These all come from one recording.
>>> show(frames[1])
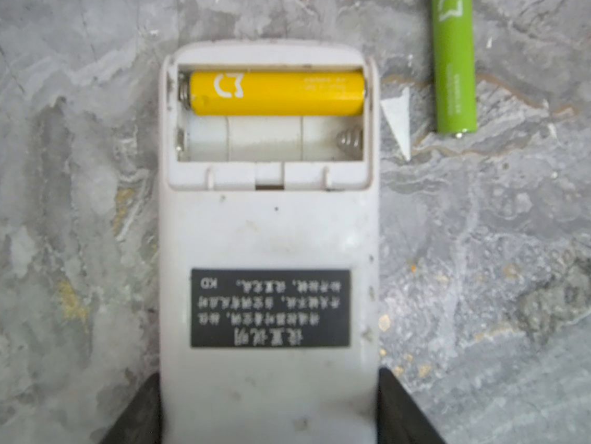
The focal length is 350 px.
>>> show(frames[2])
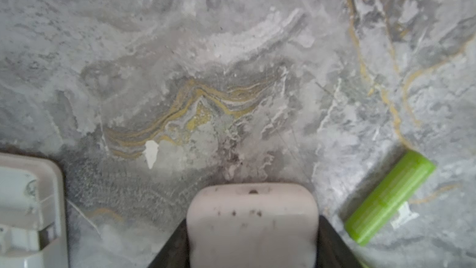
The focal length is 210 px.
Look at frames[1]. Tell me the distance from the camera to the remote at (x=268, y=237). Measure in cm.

The remote at (x=268, y=237) sits about 8.1 cm away.

